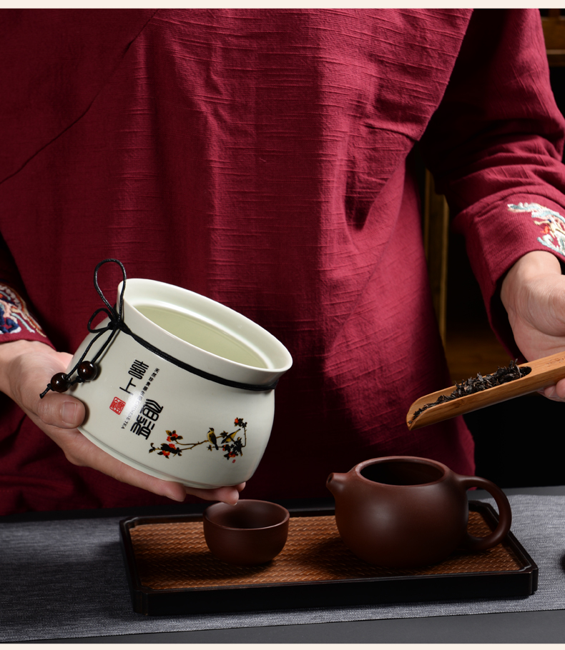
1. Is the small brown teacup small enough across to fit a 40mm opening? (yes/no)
No
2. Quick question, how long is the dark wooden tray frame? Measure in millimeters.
293
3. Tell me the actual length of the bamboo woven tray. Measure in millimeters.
301
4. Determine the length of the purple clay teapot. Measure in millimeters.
129
